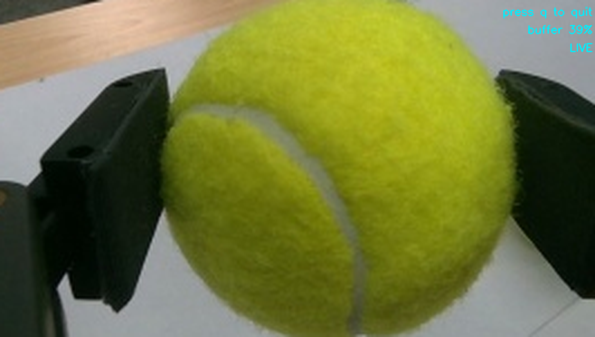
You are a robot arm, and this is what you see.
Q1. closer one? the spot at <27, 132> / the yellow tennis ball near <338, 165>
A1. The yellow tennis ball near <338, 165>

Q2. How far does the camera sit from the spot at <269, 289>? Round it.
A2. 0.09 m

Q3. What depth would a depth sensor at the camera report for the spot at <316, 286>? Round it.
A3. 0.08 m

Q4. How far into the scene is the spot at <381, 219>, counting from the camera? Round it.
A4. 0.08 m

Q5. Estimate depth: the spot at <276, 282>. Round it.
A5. 0.09 m

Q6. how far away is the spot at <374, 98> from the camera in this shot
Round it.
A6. 0.08 m

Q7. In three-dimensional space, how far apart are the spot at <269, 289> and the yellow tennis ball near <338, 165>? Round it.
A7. 0.03 m

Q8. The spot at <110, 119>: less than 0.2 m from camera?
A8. Yep

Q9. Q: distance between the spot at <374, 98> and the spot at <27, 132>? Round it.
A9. 0.30 m

